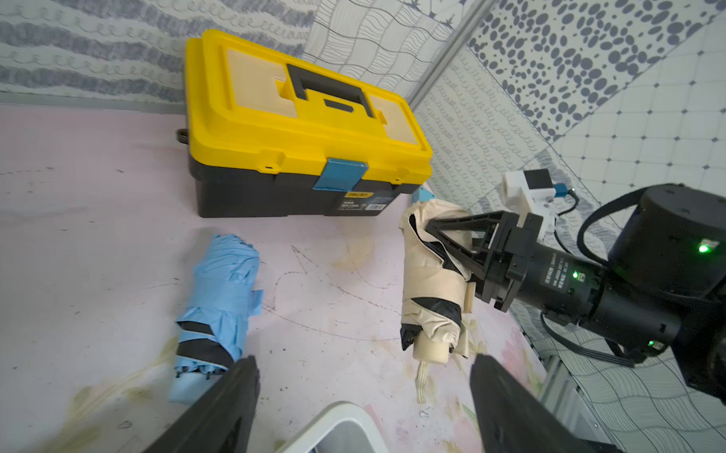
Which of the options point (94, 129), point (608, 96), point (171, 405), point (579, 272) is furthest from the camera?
point (608, 96)

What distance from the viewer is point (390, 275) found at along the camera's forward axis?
0.52 m

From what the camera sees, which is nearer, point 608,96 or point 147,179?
point 147,179

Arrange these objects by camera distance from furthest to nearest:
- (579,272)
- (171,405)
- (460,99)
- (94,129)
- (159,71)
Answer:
1. (460,99)
2. (159,71)
3. (94,129)
4. (171,405)
5. (579,272)

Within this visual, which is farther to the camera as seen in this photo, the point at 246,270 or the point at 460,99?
the point at 460,99

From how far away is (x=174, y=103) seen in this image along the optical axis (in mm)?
472

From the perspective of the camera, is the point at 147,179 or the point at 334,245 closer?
the point at 147,179

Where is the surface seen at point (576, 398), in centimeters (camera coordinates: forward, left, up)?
(61.4, -48.4, -36.4)

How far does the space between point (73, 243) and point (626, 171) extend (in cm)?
85.2

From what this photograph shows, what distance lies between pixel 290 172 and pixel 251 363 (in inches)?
10.58

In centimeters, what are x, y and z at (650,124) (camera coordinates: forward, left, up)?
(47.1, -51.0, 17.0)

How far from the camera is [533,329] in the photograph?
0.69m

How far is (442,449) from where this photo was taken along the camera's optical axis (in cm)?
40.1

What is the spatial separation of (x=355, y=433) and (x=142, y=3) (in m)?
0.53

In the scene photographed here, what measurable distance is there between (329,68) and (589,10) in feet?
1.68

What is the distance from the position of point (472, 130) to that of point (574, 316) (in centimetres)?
58.0

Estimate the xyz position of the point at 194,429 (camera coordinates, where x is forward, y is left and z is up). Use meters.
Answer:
(0.066, 0.040, -0.045)

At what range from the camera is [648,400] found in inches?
21.84

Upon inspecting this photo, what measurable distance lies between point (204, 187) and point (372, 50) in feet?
1.53

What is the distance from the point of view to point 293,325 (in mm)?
380

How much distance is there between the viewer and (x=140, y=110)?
1.422 ft

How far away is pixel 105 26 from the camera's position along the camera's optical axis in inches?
13.61

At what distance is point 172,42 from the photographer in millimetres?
397
